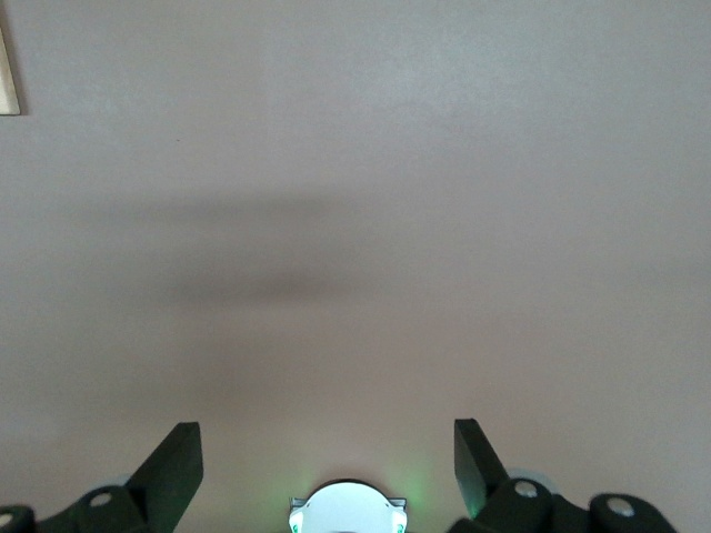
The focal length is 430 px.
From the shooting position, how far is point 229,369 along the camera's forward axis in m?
0.620

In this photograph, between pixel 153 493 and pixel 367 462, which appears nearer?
pixel 153 493

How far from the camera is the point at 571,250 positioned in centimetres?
56.4

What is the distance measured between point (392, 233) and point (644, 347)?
15.63 inches

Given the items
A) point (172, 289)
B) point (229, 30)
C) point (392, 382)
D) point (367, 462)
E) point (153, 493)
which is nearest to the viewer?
point (153, 493)

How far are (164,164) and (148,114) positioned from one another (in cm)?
6.1

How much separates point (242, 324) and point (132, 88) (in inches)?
12.82

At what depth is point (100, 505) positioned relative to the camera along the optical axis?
100 millimetres

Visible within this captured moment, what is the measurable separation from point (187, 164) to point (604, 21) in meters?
0.519

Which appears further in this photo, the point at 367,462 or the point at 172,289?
the point at 367,462

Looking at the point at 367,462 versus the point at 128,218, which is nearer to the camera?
the point at 128,218

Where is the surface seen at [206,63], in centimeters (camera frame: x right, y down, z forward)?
(-17.8, -24.0, 50.0)

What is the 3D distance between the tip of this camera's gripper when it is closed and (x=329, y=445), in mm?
540

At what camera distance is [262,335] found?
0.604 m

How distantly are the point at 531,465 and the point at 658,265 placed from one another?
0.352 metres

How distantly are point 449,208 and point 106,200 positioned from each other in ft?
1.444

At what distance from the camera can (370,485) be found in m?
0.679

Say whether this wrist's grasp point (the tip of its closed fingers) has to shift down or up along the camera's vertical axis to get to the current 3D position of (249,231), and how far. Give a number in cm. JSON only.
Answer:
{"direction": "up", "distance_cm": 10.8}

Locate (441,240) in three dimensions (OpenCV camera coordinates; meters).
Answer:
(0.109, -0.036, 0.561)

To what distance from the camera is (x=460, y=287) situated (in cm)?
58.0

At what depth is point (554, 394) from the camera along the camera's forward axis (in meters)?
0.628

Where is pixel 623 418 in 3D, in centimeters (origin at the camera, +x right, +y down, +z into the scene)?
(39.9, 22.5, 63.9)

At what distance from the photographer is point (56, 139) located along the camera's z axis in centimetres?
52.5

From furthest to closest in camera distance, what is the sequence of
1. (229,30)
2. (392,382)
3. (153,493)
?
(392,382), (229,30), (153,493)

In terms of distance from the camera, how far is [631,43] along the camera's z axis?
19.31 inches

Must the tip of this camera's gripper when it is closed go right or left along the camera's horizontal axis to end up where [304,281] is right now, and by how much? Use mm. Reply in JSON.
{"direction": "left", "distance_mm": 61}

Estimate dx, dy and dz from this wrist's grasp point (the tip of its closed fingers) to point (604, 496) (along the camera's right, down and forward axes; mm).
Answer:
(68, -7, -65)
